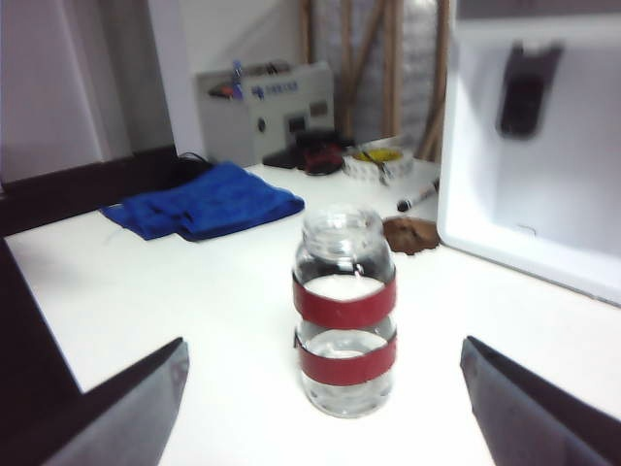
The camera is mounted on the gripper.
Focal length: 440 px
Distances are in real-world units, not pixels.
How far is the point at <375, 14> to the point at <569, 164>? Round it. Answer in a sentence. -> That's roughly 188 centimetres.
Which one is farther, camera-wise: the point at <494, 123> or the point at <375, 14>? Tell me briefly. -> The point at <375, 14>, by depth.
Based on this photo, what's the distance between the point at <354, 334> and the point at <494, 123>? Round it. Answer in a sentence. -> It's about 29 centimetres.
Next: the point at <569, 164> or the point at <434, 375>, which is closer to the camera? Tell me briefly. -> The point at <434, 375>, it seems.
Can you tell me which is farther away, the point at <66, 378> or the point at <354, 334>? Answer in a sentence. -> The point at <66, 378> sits farther back.
For this image, determine the depth of the point at <78, 166>. Round it. Answer in a sentence. -> Its depth is about 383 centimetres.
